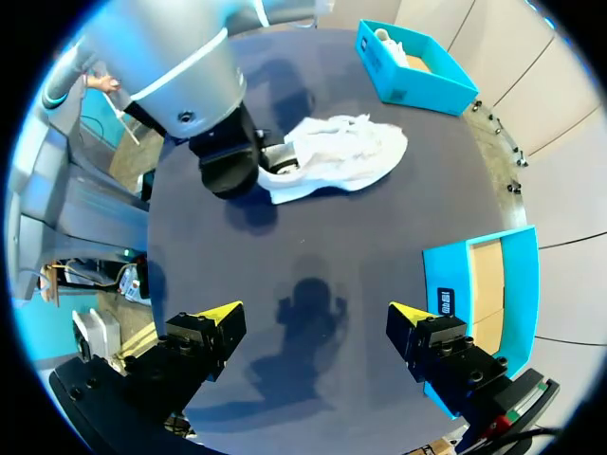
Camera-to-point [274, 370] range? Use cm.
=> 33.5cm
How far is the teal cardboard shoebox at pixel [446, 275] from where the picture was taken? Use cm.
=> 30.1cm
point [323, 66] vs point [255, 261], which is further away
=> point [323, 66]
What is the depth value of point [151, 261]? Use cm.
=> 36.2cm
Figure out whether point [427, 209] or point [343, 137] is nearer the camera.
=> point [343, 137]
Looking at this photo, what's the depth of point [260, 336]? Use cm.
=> 34.8cm
